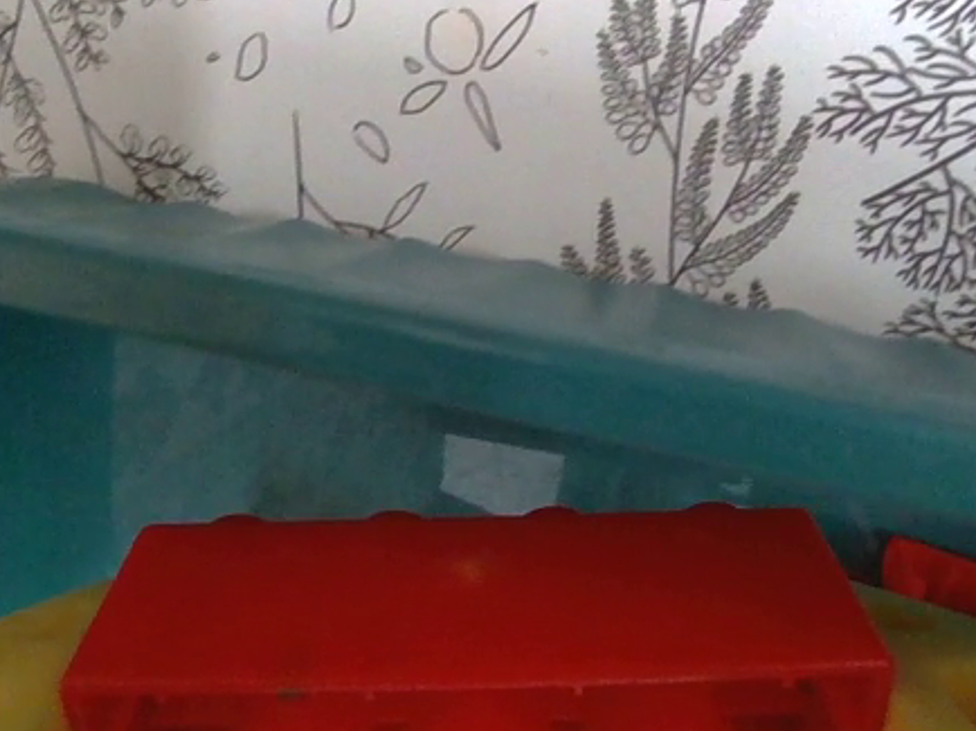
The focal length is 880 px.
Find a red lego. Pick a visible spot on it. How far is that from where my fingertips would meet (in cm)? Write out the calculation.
Where the fingertips would meet: pixel (474, 626), depth ≈ 9.3 cm
Red lego: pixel (554, 669), depth ≈ 6.5 cm
Forward = object depth - fingertip depth = 6.5 - 9.3 = -2.8 cm
Right of the fingertips ≈ 0.6 cm
Down from the fingertips ≈ -0.7 cm
Total distance = sqrt(forward^2 + right^2 + down^2) = sqrt((-2.8)^2 + 0.6^2 + (-0.7)^2) = 2.9 cm
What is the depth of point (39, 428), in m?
0.142
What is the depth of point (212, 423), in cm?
13.5
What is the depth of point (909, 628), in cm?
7.7
